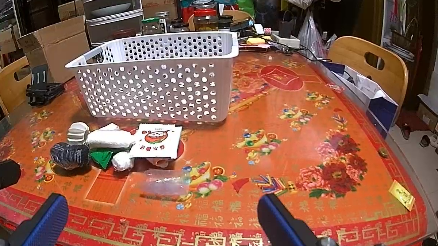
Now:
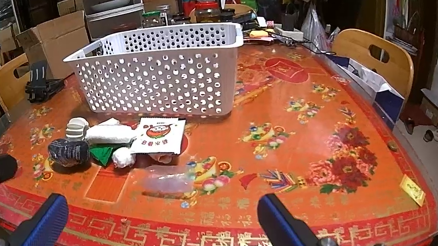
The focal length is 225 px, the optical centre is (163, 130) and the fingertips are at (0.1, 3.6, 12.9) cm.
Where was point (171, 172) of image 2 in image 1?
[168, 176]
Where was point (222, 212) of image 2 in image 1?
[215, 214]
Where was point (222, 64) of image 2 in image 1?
[218, 73]
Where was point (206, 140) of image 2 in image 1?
[202, 145]
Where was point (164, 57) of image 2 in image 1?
[162, 65]
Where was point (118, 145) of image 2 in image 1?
[118, 150]
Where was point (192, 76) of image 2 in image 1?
[189, 84]
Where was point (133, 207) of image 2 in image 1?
[131, 208]
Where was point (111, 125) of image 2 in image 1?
[111, 130]
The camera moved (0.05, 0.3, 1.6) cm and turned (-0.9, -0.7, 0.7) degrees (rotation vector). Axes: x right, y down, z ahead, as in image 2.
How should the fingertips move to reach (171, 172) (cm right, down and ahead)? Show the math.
Match in image 1: (168, 176)
Lens distortion: small
Corrected for the turn = (168, 176) rotated by (0.9, 0.7, -0.7) degrees = (171, 172)
Shift in x = 171 − 171 = 0 px, too small to triangulate
Depth ≈ 28.2 cm
Right of the camera ≈ 1.1 cm
Down from the camera ≈ 5.4 cm
From the fingertips = (right, down, depth) − fingertips = (1.1, 5.4, 28.2) − (0.1, 3.6, 12.9) = (1.0, 1.8, 15.3) cm
Would the fingertips close on that exact spot? no
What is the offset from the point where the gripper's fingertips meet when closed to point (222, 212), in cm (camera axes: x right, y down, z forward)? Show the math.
Match in image 1: (215, 214)
Lens distortion: small
Corrected for the turn = (215, 214) rotated by (0.9, 0.7, -0.7) degrees = (219, 210)
Shift in x = 219 − 222 = -3 px, too small to triangulate
Depth ≈ 22.1 cm
Right of the camera ≈ 6.3 cm
Down from the camera ≈ 8.8 cm
From the fingertips = (right, down, depth) − fingertips = (6.3, 8.8, 22.1) − (0.1, 3.6, 12.9) = (6.2, 5.2, 9.2) cm
Would the fingertips close on that exact spot? no
